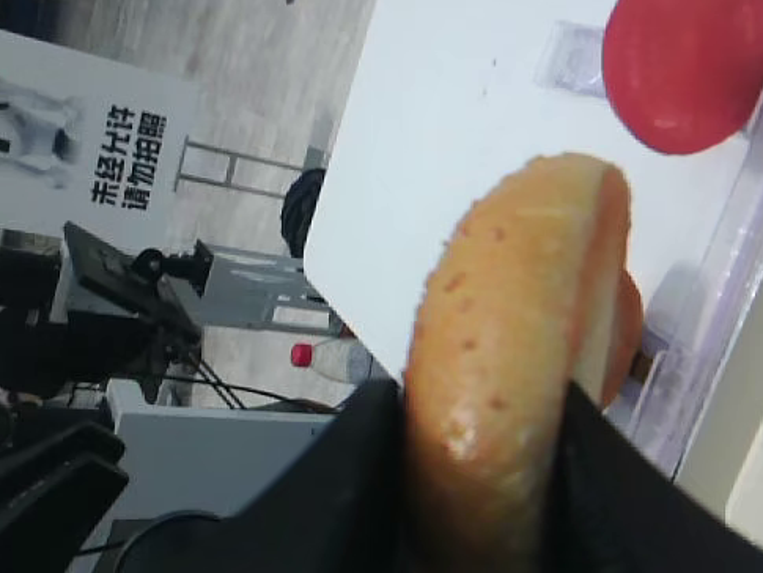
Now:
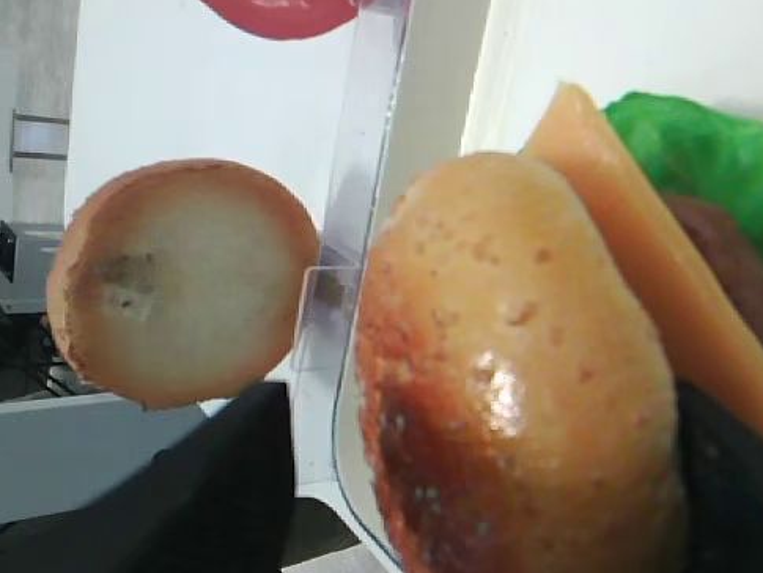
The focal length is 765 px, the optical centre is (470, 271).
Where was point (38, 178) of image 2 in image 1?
[185, 198]
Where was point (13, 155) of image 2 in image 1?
[179, 176]
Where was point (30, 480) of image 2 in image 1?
[206, 485]
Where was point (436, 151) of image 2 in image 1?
out of view
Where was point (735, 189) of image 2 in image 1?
out of view
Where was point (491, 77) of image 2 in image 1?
out of view
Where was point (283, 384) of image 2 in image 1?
on the gripper
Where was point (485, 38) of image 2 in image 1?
out of view
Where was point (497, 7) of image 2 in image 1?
out of view
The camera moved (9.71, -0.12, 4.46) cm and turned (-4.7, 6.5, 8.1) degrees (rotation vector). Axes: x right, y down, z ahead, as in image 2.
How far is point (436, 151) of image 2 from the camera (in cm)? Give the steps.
Match in image 1: out of view, so can't triangulate
Estimated depth: about 25.2 cm
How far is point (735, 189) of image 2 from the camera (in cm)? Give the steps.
Match in image 1: out of view, so can't triangulate
Estimated depth: about 15.2 cm
